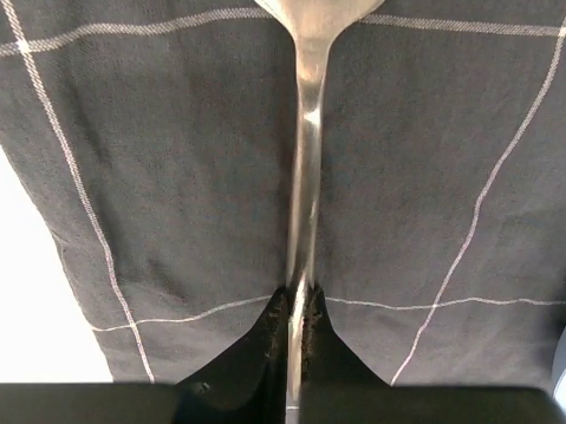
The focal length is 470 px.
Query: the depth at point x=40, y=321 (m)? Round it. Return JSON.
Result: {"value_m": 0.15}
Query: What's the distance from my viewpoint to point x=91, y=20 (m)? Round it. Return JSON.
Result: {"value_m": 0.09}
Query: What's the z-distance of the dark grey mat at x=175, y=193 from the camera (m)? Round it. Return JSON.
Result: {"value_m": 0.11}
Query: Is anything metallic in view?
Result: Yes, something shiny and metallic is in view.
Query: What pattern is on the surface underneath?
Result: Thin pale crossing lines
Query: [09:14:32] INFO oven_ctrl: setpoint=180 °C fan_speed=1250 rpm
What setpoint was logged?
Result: The logged setpoint was 180 °C.
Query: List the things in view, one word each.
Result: Utensil, cloth, gripper
Query: Please compare point x=470, y=370 and point x=372, y=44 and say which is nearer to the camera. Return JSON.
Result: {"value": "point x=372, y=44"}
